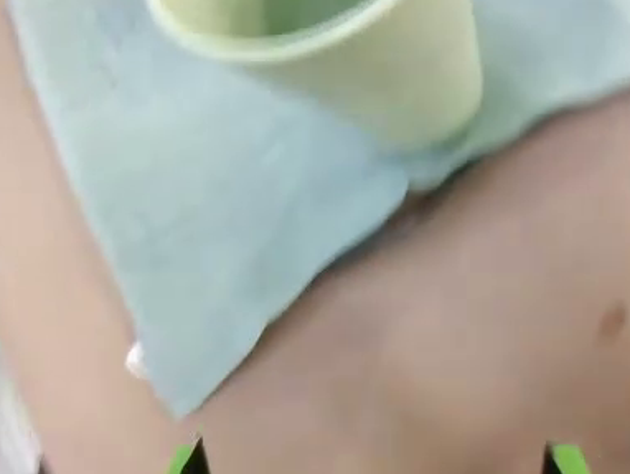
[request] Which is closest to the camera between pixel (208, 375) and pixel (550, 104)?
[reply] pixel (550, 104)
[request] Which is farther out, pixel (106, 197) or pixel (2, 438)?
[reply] pixel (2, 438)
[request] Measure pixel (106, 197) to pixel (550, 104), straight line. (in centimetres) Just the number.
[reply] 24.3
